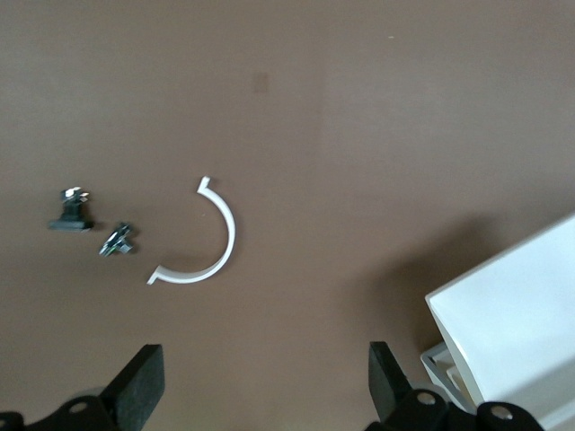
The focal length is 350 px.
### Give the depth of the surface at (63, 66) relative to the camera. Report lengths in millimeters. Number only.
496

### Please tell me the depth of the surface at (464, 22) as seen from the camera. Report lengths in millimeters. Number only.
545

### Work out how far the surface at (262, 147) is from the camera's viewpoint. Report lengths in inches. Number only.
21.7

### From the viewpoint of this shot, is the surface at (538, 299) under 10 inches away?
no

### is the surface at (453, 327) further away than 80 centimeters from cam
no

